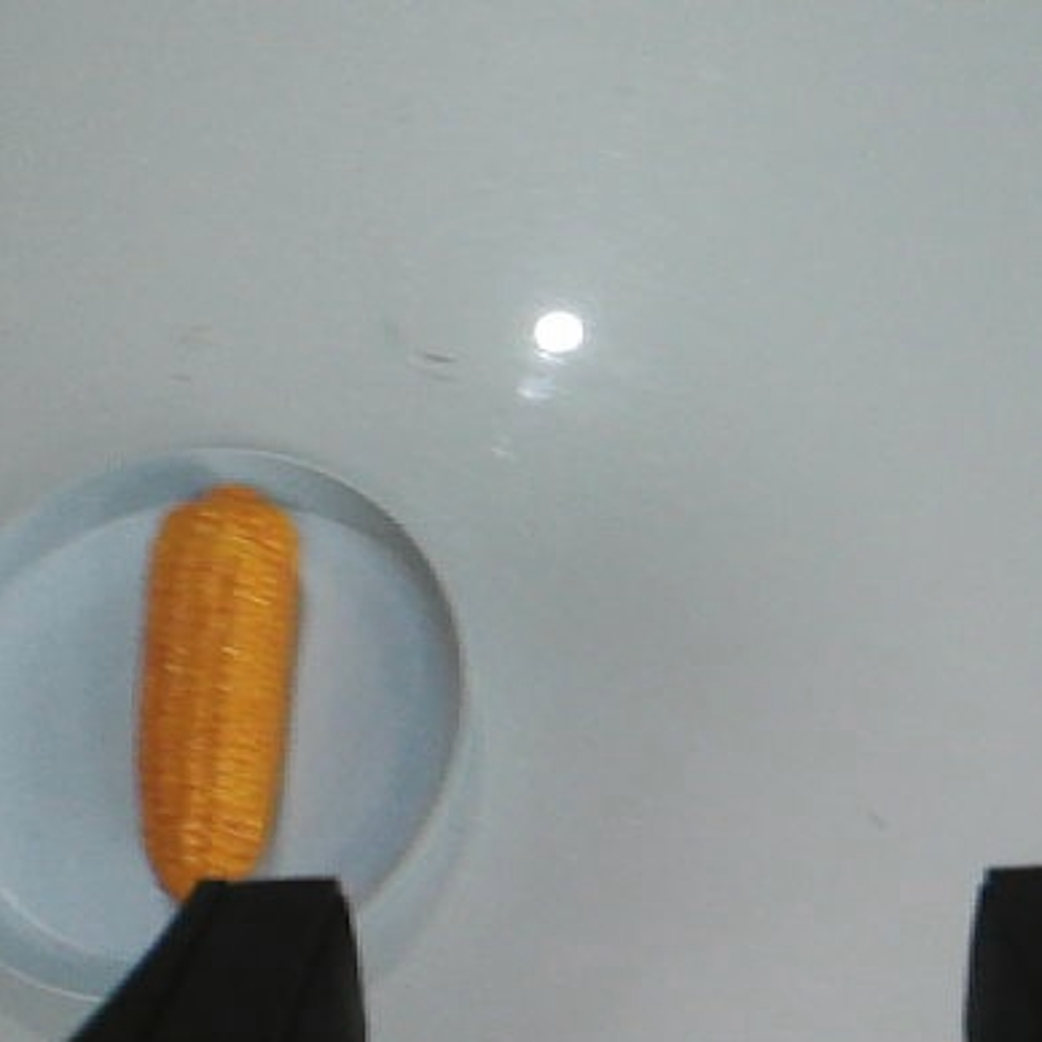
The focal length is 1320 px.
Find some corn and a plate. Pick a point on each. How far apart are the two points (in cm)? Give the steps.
Corn: pixel (221, 584), depth ~ 41.7 cm
Plate: pixel (12, 731), depth ~ 44.6 cm
Gap across the image ~ 9.2 cm
Depth gap = 44.6 - 41.7 = 2.9 cm
Total distance = sqrt(gap across the image**2 + depth gap**2) = sqrt(9.2**2 + 2.9**2) = 9.6 cm
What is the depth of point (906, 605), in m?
0.461
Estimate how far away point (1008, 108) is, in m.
0.520
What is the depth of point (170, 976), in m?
0.096
